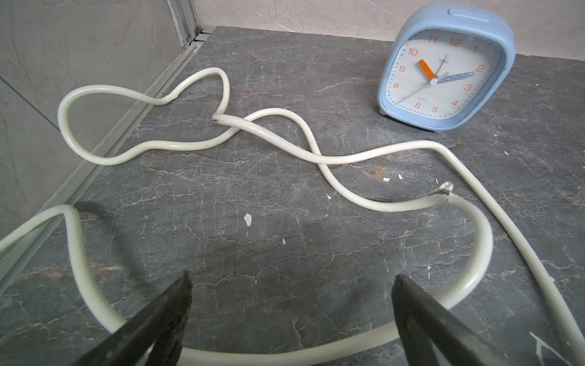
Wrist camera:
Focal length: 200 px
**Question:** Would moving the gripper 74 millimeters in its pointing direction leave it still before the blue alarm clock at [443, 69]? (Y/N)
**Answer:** Y

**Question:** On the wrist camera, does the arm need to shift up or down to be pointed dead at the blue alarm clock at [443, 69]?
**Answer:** Up

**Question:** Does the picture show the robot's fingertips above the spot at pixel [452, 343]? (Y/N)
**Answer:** Y

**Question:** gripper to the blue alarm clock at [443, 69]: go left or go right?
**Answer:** Right

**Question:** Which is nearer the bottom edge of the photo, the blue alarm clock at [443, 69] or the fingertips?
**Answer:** The fingertips

